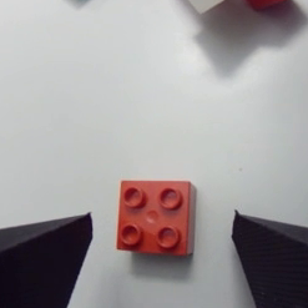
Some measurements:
What depth would a depth sensor at the camera report for the small red brick @ column 157, row 217, in cm? 11.7 cm or so.
camera to the spot at column 222, row 258 distance pls
Use cm. Around 12.3 cm.
How far does the camera sit from the spot at column 136, row 284, in cm? That's 13.0 cm.
farther from camera: the spot at column 263, row 138 than the spot at column 70, row 55? No
What's the distance between the spot at column 181, row 89 and the small red brick @ column 157, row 217, in cm? Approximately 7.2 cm.
Next, the distance between the spot at column 70, row 55 and the spot at column 222, row 258. Use cm. Best guess: 15.9 cm.
Do you think the spot at column 181, row 89 or the spot at column 53, row 80 is closer to the camera? The spot at column 181, row 89, by the look of it.
